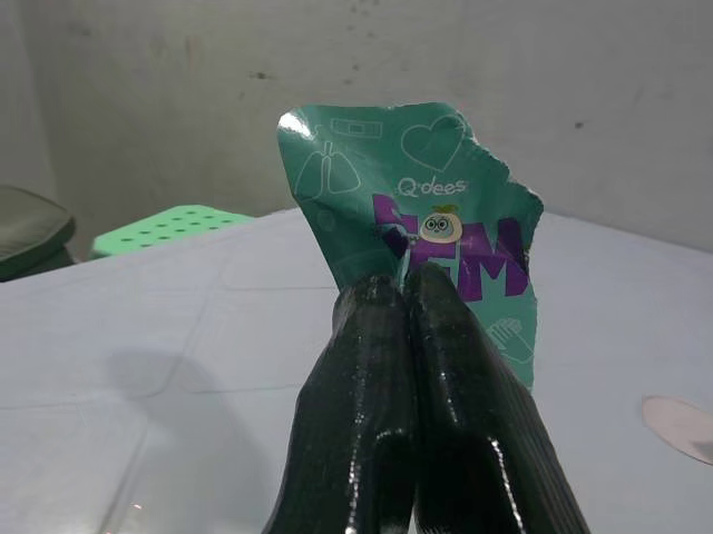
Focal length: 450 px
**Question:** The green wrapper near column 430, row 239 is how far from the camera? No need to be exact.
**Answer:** 122 mm

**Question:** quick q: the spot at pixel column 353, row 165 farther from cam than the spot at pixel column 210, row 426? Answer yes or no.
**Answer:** No

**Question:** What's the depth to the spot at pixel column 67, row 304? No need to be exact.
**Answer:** 278 mm

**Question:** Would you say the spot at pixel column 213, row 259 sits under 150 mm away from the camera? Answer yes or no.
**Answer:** No

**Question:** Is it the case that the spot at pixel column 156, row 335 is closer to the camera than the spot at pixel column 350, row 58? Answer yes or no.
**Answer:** Yes

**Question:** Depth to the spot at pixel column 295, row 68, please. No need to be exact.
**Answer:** 826 mm

